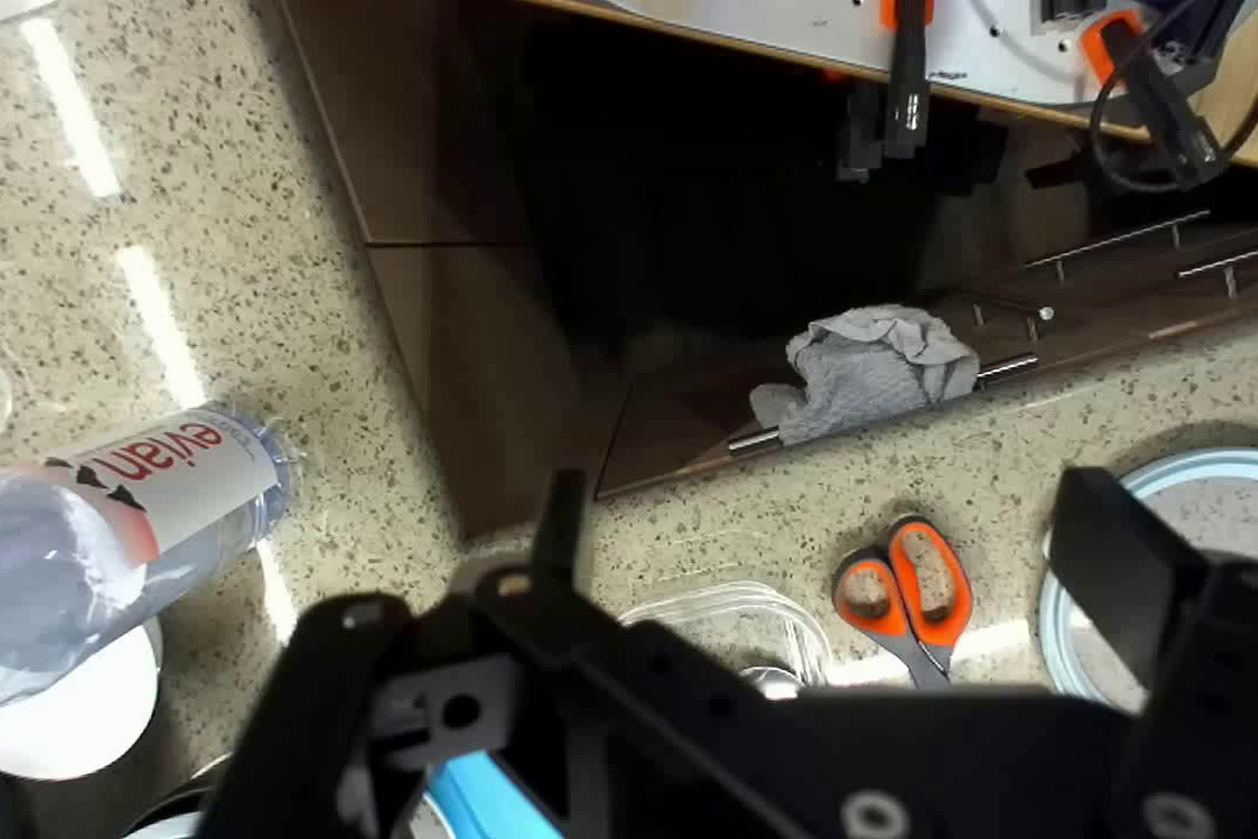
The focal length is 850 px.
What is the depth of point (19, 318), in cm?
44.3
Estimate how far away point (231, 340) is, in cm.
44.5
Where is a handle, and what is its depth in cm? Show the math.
Pixel: (940, 630)
Opposite edges: (916, 518), (946, 647)
Size in pixels = sqrt((946 - 916)^2 + (647 - 518)^2) = 132 px
Physical size: about 7.5 cm
Depth = focal length * physical size / size in pixels = 850 * 7.5 / 132 = 48.3 cm
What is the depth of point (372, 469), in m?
0.458
